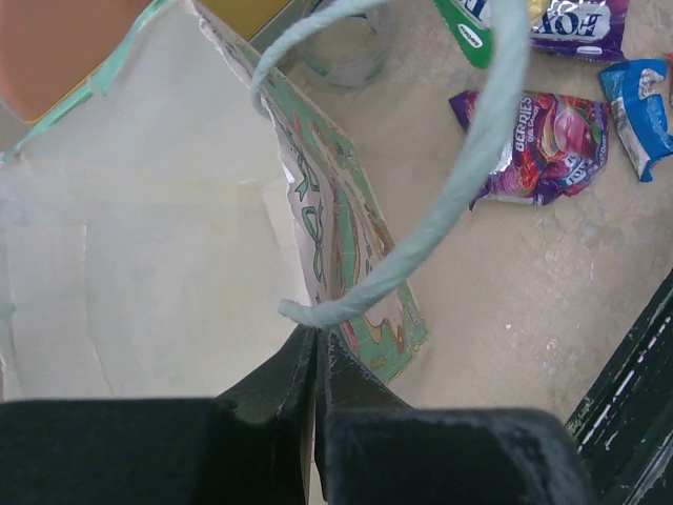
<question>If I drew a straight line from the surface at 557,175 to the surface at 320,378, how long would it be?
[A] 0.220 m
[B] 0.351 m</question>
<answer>[B] 0.351 m</answer>
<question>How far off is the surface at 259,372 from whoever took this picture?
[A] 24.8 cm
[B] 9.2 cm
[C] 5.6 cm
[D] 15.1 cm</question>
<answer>[B] 9.2 cm</answer>
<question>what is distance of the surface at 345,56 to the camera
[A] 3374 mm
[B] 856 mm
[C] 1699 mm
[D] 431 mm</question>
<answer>[D] 431 mm</answer>
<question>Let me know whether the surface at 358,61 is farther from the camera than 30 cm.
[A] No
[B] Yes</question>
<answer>[B] Yes</answer>
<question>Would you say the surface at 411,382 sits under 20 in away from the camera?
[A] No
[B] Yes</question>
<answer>[B] Yes</answer>
